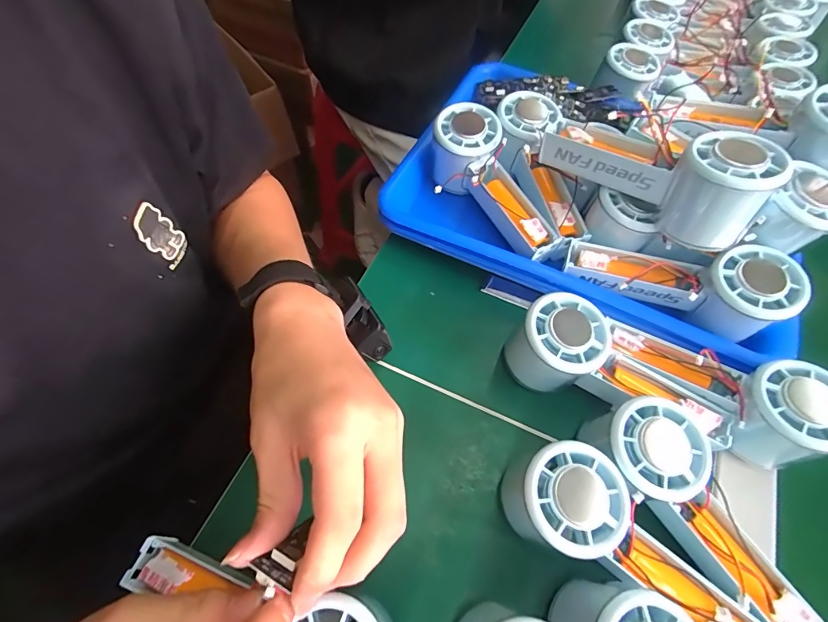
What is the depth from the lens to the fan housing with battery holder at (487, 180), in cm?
35.5
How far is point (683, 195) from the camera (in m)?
0.27
